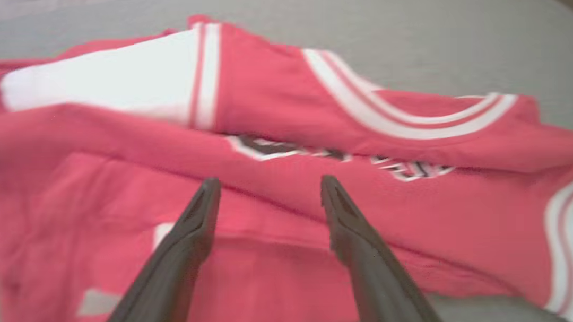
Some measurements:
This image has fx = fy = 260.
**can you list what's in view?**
there's a crumpled red and white garment on a grey surface, with two dark gripper fingers in front.

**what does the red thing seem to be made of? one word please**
fabric

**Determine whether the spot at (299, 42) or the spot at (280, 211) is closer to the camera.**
the spot at (280, 211)

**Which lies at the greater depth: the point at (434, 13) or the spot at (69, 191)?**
the point at (434, 13)

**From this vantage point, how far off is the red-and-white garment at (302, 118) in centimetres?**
16.0 centimeters

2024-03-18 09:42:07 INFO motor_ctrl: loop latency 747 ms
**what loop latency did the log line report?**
the log line reported a loop latency of 747 ms.

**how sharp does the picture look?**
a bit soft and blurry

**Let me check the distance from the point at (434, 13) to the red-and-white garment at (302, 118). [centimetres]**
24.2 centimeters

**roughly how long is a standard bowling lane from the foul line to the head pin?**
it's about 18 metres, or 60 feet.

